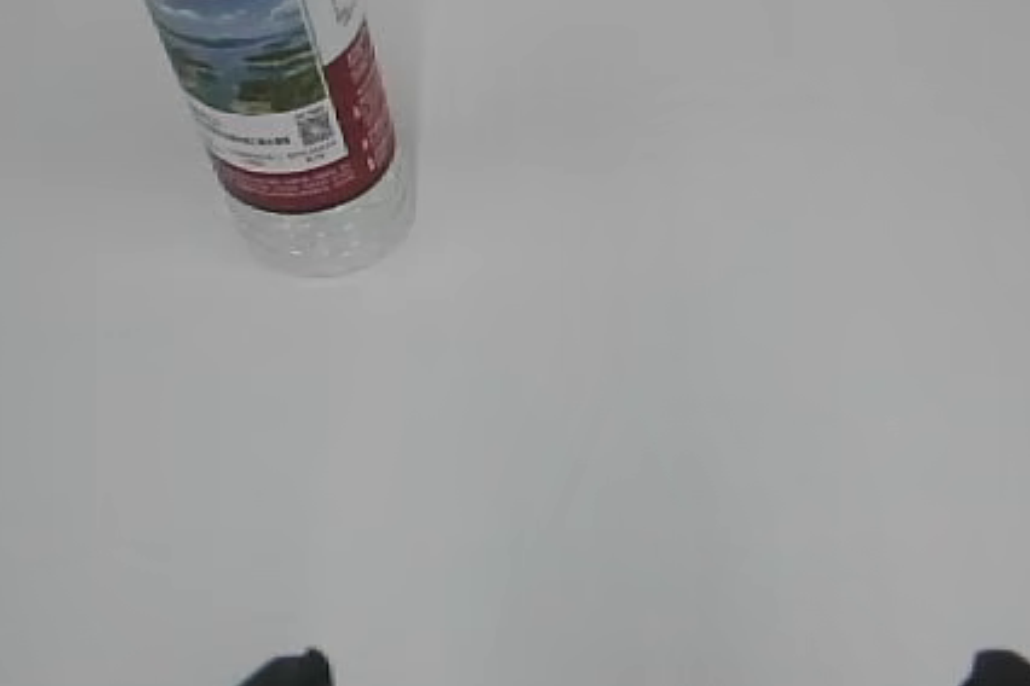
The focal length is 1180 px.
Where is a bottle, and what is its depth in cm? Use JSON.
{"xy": [255, 1], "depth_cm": 32.9}
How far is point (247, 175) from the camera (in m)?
0.383
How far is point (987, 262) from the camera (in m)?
0.430
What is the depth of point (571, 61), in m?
0.487
